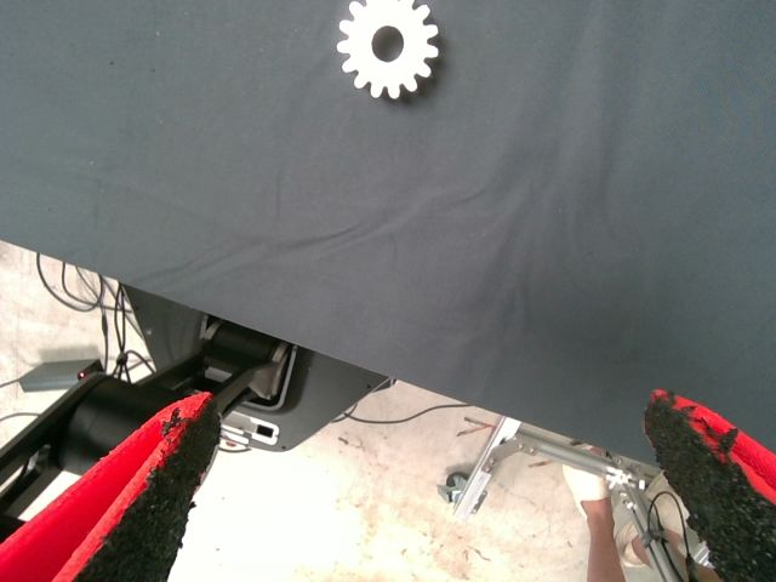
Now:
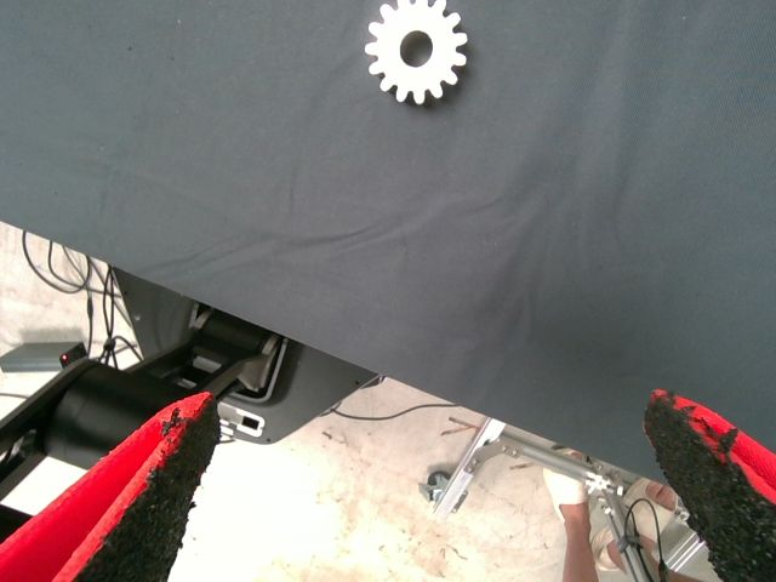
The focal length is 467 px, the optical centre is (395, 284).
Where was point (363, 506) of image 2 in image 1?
[382, 510]
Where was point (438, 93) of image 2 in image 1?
[412, 87]
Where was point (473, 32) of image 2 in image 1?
[444, 23]
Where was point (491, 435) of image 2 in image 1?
[507, 434]
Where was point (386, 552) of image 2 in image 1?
[408, 556]
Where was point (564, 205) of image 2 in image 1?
[550, 192]
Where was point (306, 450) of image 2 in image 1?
[323, 456]
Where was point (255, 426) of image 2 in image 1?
[269, 434]
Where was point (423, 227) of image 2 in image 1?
[410, 222]
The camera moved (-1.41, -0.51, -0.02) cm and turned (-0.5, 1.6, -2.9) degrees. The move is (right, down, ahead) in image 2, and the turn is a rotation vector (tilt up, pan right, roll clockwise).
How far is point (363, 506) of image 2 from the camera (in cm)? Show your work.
In image 1: (382, 510)
Lens distortion: small
Without the rotation = (382, 510) rotated by (0.5, -1.6, 2.9) degrees = (358, 504)
Shift in x = 358 - 363 = -5 px, too small to triangulate
Depth ≈ 140.0 cm
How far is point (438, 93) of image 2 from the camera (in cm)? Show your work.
In image 1: (412, 87)
Lens distortion: small
Without the rotation = (412, 87) rotated by (0.5, -1.6, 2.9) degrees = (409, 83)
Shift in x = 409 - 438 = -29 px
Pixels from centre = 409 - 395 = 14 px
Depth = (focal length × move right - pixels from centre × move ahead) / shift = (467 × (-1.41) - 14 × (-0.02)) / (-29) = (-658.47 - (-0.28)) / (-29) = -658.19 / (-29) = 22.7 cm
